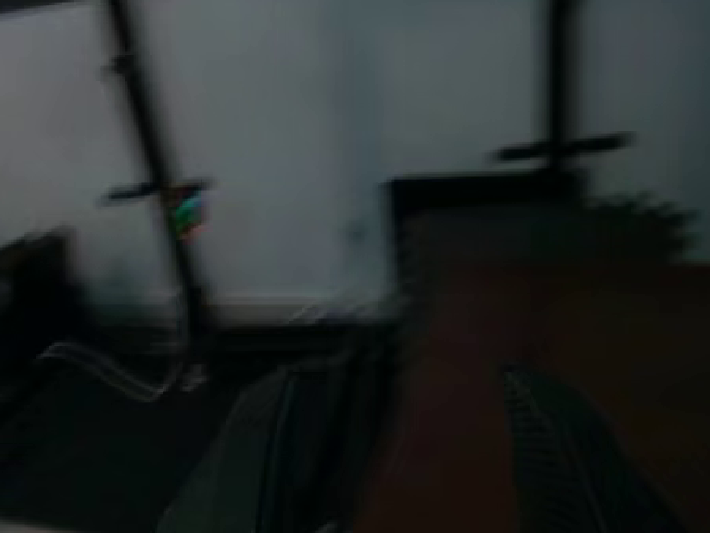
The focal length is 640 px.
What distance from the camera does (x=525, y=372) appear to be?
0.336ft

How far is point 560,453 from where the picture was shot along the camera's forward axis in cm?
8.4

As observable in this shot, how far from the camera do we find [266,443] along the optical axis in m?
0.08

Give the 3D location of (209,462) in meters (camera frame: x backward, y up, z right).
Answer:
(-0.081, -0.025, -0.019)

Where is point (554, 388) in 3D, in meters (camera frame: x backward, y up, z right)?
(-0.096, -0.018, 0.030)

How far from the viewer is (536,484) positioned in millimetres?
90

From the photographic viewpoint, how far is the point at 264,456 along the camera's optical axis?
8.1cm

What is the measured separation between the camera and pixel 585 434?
3.33 inches

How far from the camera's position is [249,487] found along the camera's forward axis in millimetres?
75

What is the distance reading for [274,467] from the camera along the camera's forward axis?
3.11 inches

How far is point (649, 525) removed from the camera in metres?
0.07

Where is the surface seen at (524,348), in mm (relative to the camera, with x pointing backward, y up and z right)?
(-502, -64, 131)
